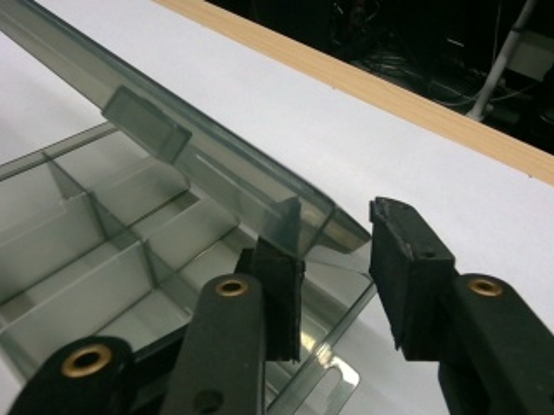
[request] Estimate how far from the lens the spot at (x=225, y=372) is. In cm, please.
[reply] 5 cm
[request] At what distance from the camera does the spot at (x=314, y=146) appear? In cm, please.
[reply] 31 cm
[request] Let me know the depth of the spot at (x=523, y=134). In cm, please.
[reply] 95 cm
[request] Along the viewing direction, how far away is the spot at (x=444, y=154)? In cm, please.
[reply] 31 cm
[request] Kindly provide the distance between the spot at (x=314, y=146) and the spot at (x=444, y=154). In cm, please.
[reply] 11 cm
[request] What is the distance between the camera and the spot at (x=449, y=360)? In cm, please.
[reply] 7 cm
[request] Not the pixel distance, the real one: how far is the spot at (x=449, y=360) from the spot at (x=248, y=51)? In cm, please.
[reply] 42 cm
